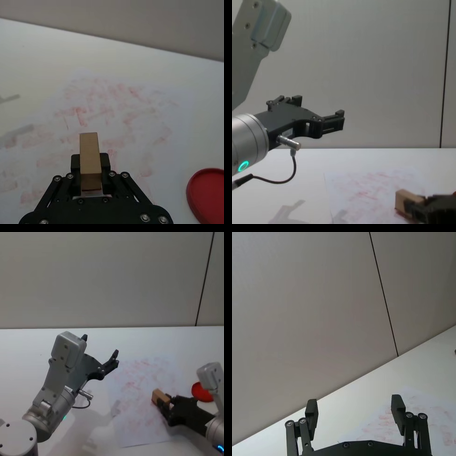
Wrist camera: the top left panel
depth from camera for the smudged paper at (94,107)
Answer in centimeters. 27.3 cm.
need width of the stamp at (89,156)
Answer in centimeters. 1.8 cm.
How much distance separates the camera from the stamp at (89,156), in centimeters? 16.4 cm.
